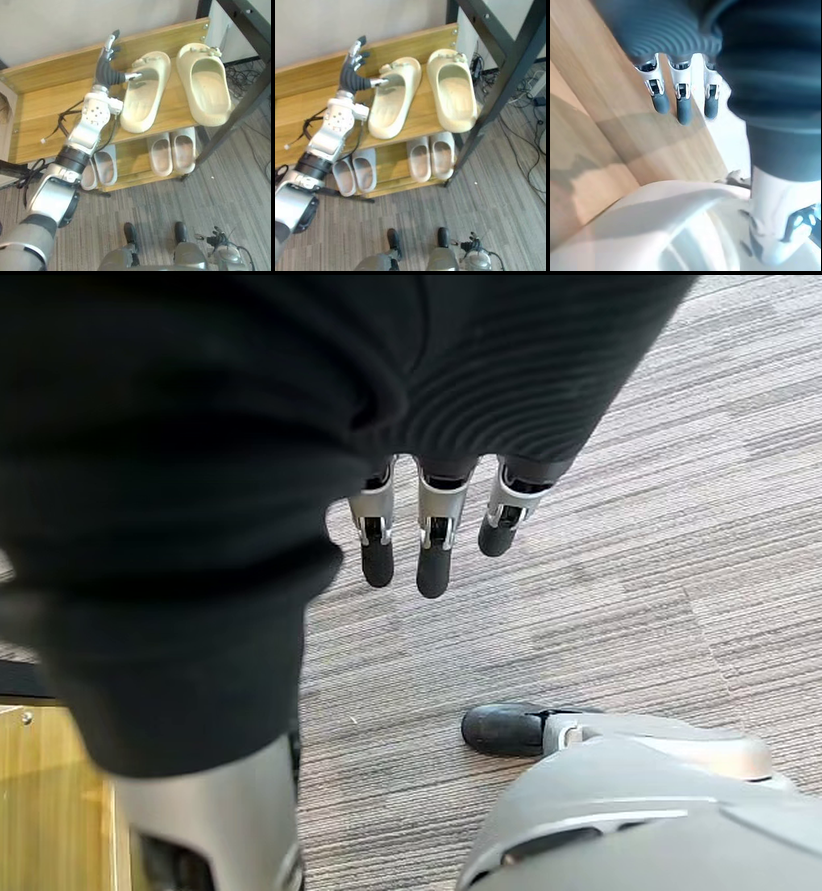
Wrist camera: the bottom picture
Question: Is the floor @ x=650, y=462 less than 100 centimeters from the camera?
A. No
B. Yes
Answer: B

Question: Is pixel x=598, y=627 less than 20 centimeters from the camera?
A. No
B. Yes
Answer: A

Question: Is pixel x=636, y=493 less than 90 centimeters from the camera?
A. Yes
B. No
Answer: A

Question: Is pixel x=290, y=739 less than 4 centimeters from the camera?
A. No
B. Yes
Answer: A

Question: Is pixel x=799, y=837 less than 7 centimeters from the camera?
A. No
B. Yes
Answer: A

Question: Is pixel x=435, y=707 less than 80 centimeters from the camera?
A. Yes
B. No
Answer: A

